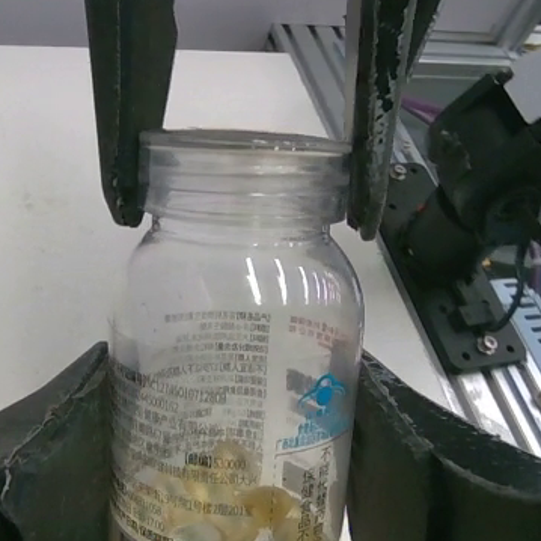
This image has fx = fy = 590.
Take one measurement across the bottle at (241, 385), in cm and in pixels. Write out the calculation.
Physical size ≈ 4.6 cm
Edges: (111, 378), (355, 393)
Size in the image = √((355 − 111)² + (393 − 378)²) = 244 px
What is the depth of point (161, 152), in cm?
9.9
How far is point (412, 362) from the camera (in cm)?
41.5
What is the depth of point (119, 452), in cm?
11.3
